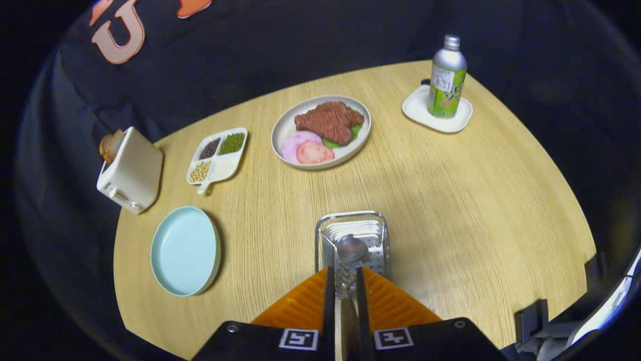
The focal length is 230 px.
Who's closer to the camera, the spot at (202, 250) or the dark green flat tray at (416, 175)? no dark green flat tray visible
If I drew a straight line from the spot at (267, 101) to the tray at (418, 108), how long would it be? about 41.8 cm
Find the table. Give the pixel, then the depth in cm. (483, 212), 27.4 cm
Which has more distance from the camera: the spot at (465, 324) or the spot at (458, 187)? the spot at (458, 187)
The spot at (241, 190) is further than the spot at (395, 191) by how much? about 9.2 cm
